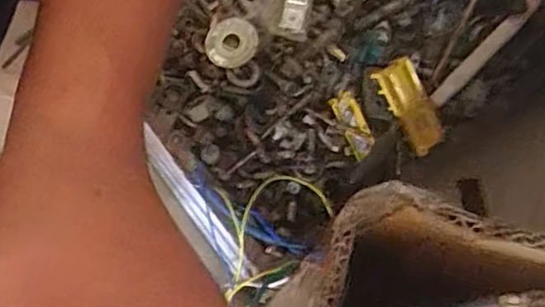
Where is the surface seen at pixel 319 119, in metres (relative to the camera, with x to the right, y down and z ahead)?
(0.040, -0.031, 0.544)

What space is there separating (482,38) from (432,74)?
0.06 metres

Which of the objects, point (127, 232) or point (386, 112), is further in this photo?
point (386, 112)

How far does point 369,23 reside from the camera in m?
0.55

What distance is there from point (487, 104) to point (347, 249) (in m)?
0.39

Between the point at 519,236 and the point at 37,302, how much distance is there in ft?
0.61

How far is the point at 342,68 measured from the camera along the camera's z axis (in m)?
0.54

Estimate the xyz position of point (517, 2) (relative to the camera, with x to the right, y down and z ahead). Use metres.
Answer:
(0.218, -0.137, 0.571)

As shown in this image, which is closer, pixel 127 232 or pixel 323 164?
pixel 127 232

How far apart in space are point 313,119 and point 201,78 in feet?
0.35

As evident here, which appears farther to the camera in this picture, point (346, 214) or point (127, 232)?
point (346, 214)

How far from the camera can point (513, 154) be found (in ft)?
1.98

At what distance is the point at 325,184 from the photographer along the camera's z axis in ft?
1.75

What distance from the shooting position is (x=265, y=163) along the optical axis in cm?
52.1

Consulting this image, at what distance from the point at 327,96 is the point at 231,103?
3.34 inches

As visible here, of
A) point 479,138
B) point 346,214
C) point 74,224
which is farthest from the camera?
point 479,138

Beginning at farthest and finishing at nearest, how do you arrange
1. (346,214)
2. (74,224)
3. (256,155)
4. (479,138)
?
1. (479,138)
2. (256,155)
3. (346,214)
4. (74,224)

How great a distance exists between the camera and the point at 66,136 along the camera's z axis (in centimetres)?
16.2

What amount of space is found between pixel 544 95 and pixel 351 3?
0.698 feet

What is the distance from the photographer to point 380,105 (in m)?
0.54

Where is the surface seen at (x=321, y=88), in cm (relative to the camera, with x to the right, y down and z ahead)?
(4.2, -5.8, 54.0)

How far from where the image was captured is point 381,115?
21.43 inches

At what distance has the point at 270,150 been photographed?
1.740 ft
